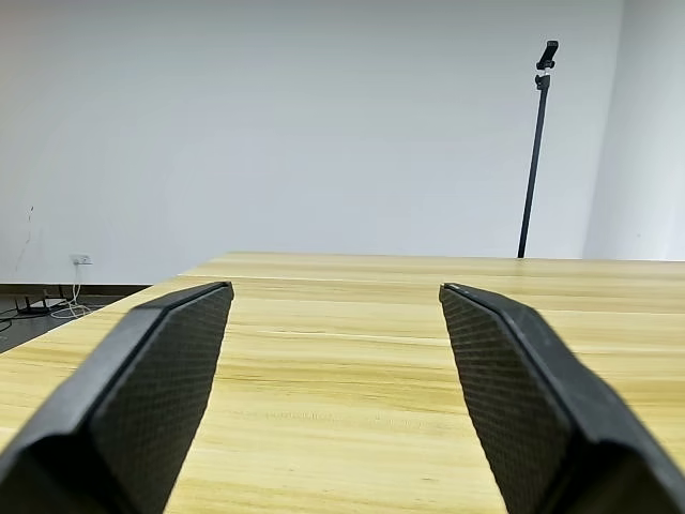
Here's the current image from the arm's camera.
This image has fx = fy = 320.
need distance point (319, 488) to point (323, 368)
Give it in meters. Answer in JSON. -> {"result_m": 0.142}
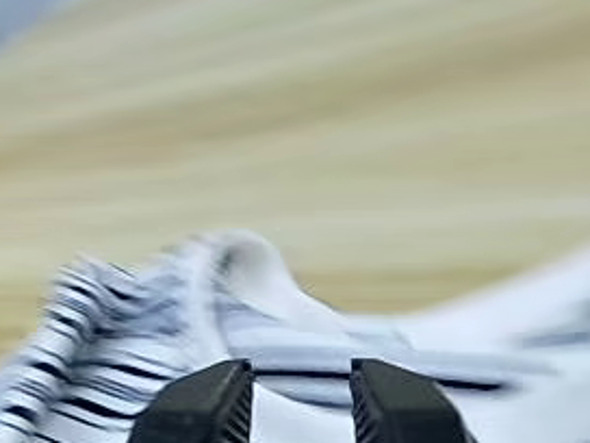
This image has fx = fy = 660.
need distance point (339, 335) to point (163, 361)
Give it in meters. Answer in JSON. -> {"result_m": 0.062}
